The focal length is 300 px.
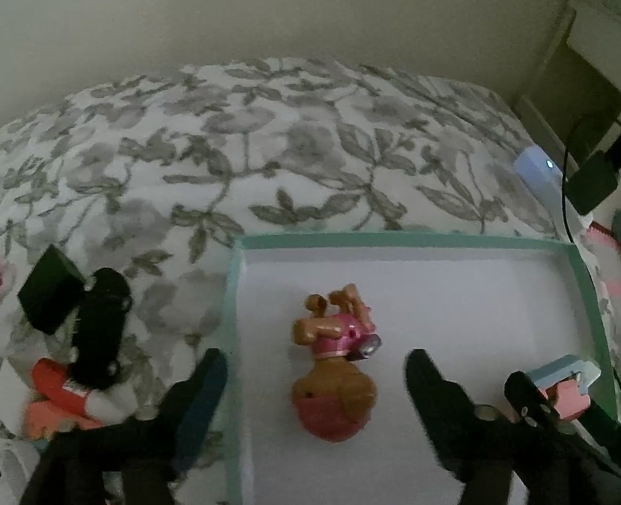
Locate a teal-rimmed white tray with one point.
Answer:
(588, 292)

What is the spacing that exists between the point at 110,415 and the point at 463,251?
25.8cm

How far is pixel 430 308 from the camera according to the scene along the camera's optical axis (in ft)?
0.618

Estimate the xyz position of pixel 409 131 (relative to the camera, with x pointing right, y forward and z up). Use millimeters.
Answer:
(103, 287, 129)

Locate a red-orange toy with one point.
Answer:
(63, 396)

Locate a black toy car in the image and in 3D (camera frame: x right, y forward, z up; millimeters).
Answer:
(100, 325), at (-126, 145, -41)

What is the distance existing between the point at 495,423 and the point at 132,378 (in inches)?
7.42

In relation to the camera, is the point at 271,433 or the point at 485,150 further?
the point at 485,150

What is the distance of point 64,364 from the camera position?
0.466 feet

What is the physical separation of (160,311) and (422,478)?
0.195m

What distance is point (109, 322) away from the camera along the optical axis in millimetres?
151

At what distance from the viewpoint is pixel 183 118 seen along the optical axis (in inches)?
10.71

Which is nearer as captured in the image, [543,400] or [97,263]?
[543,400]

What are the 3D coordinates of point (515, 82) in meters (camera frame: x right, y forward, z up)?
(0.384, 0.404, 0.333)

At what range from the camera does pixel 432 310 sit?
0.188m

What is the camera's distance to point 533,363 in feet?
0.563

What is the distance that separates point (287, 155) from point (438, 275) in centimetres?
15.4

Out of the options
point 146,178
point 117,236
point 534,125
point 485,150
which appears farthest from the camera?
point 534,125

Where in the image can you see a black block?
[49, 289]

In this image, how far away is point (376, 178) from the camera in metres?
0.246

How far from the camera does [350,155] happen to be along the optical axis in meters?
0.253
